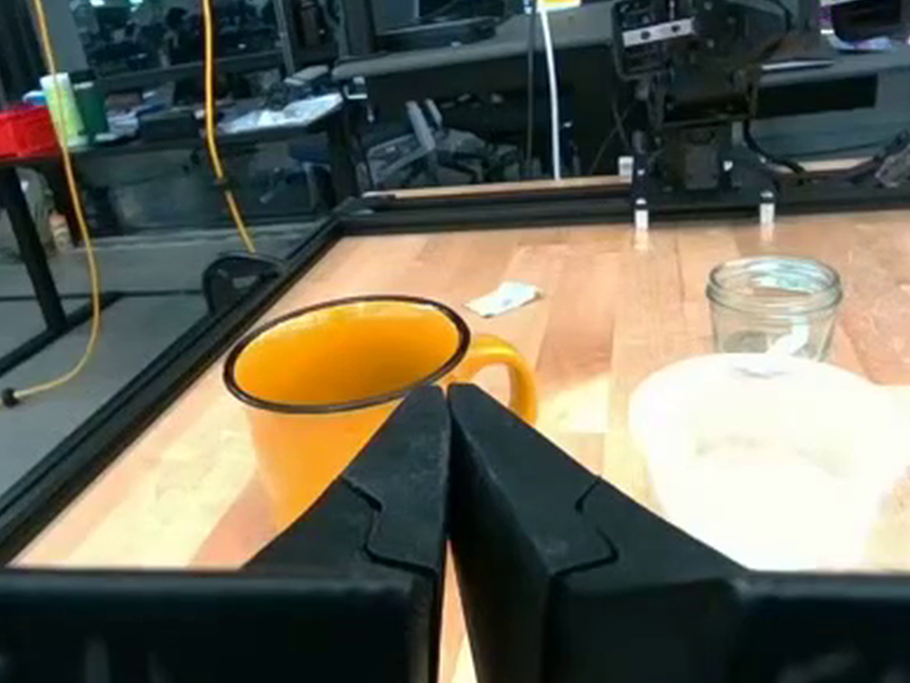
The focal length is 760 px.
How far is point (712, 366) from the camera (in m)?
0.363
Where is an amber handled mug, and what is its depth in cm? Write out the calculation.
Position in the image: (333, 361)
Opposite edges: (253, 434), (488, 335)
Size in the image = sqrt((488 - 253)^2 + (434 - 335)^2) = 255 px
Actual size ≈ 12.0 cm
Distance = focal length * actual size / size in the image = 760 * 12.0 / 255 = 35.8 cm
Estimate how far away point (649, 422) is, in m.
0.333
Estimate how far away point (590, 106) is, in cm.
102.9
